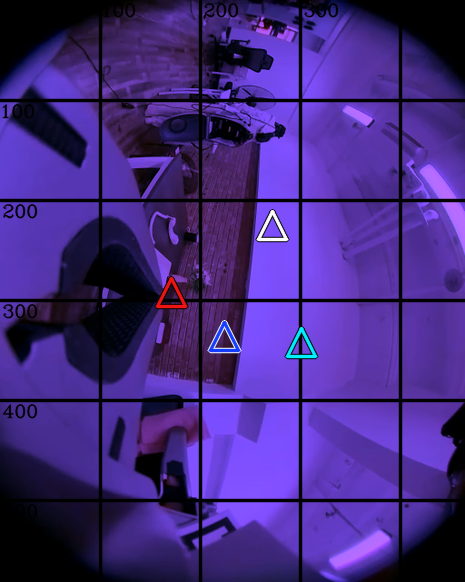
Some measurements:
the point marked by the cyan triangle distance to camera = 1.21 m.
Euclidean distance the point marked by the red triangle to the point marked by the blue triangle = 0.62 m.
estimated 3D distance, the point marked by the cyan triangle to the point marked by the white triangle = 1.27 m.
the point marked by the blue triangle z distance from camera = 1.22 m.
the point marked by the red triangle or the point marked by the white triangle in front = The point marked by the red triangle.
